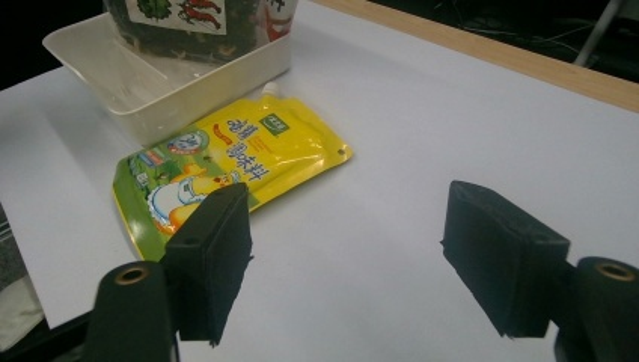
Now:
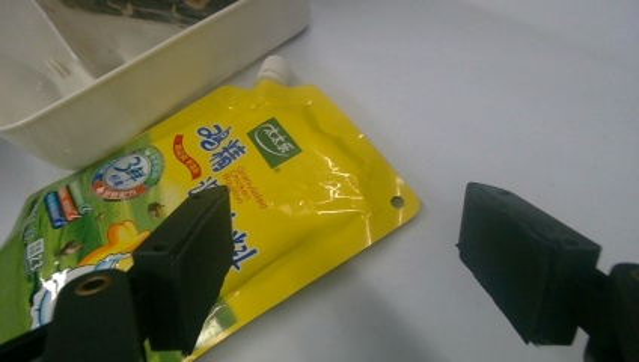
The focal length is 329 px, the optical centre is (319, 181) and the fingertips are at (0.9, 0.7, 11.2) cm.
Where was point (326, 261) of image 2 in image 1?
[304, 176]
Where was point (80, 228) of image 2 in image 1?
[166, 167]
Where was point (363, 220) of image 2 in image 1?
[323, 159]
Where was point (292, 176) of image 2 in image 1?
[285, 139]
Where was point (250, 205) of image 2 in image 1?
[264, 152]
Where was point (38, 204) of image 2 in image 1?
[134, 159]
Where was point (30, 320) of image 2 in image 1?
[147, 206]
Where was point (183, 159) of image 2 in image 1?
[219, 136]
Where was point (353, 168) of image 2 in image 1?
[318, 136]
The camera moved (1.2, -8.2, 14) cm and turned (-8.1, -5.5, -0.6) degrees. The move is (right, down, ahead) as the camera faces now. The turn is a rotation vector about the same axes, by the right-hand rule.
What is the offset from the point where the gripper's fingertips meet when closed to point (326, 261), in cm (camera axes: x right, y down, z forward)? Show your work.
Same point in image 1: (304, 176)
Lens distortion: small
Without the rotation = (304, 176) rotated by (8.1, 5.5, 0.6) degrees = (336, 129)
Parallax in y = 129 - 261 = -132 px
Pixels from centre = 129 - 181 = -52 px
Depth = (focal length × move down - pixels from centre × move ahead) / parallax = (329 × (-8.2) - (-52) × 14) / (-132) = (-2697.8 - (-728)) / (-132) = -1969.8 / (-132) = 14.9 cm
Right of the camera = (x - centre x) × depth / focal length = (326 - 319) × 14.9 / 329 = 0.3 cm
Down from the camera = (y - centre y) × depth / focal length = (261 - 181) × 14.9 / 329 = 3.6 cm
Offset = (right, down, depth) - fingertips = (0.3, 3.6, 14.9) - (0.9, 0.7, 11.2) = (-0.6, 2.9, 3.7) cm
Between the fingers? no
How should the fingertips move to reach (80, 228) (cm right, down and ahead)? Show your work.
Same point in image 1: (166, 167)
Lens distortion: small
Without the rotation = (166, 167) rotated by (8.1, 5.5, 0.6) degrees = (201, 120)
Parallax in x = 201 - 80 = 121 px
Pixels from centre = 201 - 319 = -118 px
Depth = (focal length × move right - pixels from centre × move ahead) / parallax = (329 × 1.2 - (-118) × 14) / 121 = (394.8 - (-1652)) / 121 = 2046.8 / 121 = 16.9 cm
Right of the camera ≈ -12.4 cm
Down from the camera ≈ 2.5 cm
Offset = (right, down, depth) - fingertips = (-12.4, 2.5, 16.9) - (0.9, 0.7, 11.2) = (-13.3, 1.8, 5.7) cm
Between the fingers? no
